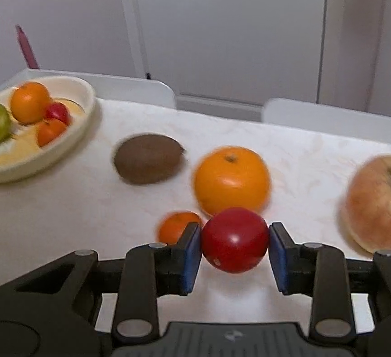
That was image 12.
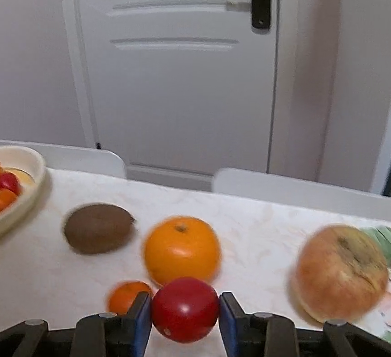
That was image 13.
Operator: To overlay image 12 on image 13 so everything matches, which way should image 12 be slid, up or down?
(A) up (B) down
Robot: (B) down
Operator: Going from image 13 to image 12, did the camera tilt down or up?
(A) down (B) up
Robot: (A) down
